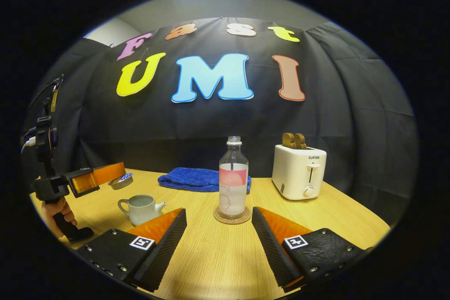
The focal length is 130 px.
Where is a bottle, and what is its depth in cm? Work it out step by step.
Position in the image: (233, 161)
Edge pixels: (218, 177), (247, 178)
Span in pixels = √((247 - 218)² + (178 - 177)²) = 29 px
True span ≈ 5.1 cm
Depth = focal length × true span / span in pixels = 130 × 5.1 / 29 = 22.9 cm
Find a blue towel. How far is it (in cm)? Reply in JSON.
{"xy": [185, 178], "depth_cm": 41.9}
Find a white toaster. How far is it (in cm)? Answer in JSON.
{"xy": [298, 163], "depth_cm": 28.2}
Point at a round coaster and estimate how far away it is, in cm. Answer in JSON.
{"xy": [237, 221], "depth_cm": 23.6}
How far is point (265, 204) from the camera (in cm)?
30.6
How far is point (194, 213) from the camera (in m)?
0.268
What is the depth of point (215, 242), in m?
0.175
